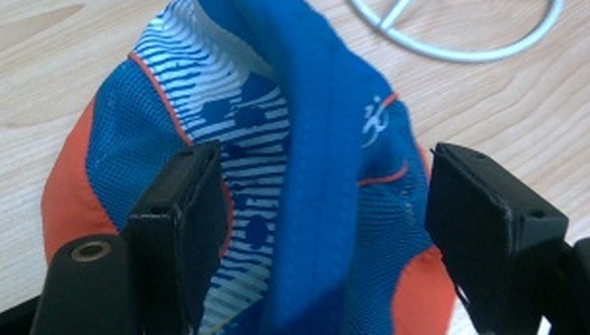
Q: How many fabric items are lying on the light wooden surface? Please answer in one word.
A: One
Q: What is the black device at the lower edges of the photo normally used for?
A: Grasping and holding objects
Q: Checking: how far is the surface at (304, 310) from my camera right now in cm? Round it. Say it as you would aloud.
A: eight centimetres
Q: Tell me how far into the scene the surface at (296, 59) sits, measured from the camera. Use cm. Round it. Say it as you would aloud.
A: ten centimetres
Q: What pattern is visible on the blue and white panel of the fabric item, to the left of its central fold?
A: Stripes with dark blue spots
Q: the depth at the blue ridge at (304, 91) in cm? Round it. Say it as you would aloud.
A: nine centimetres
Q: Verify: the surface at (331, 51) has smaller depth from the camera than the surface at (561, 165). Answer yes or no.
A: yes
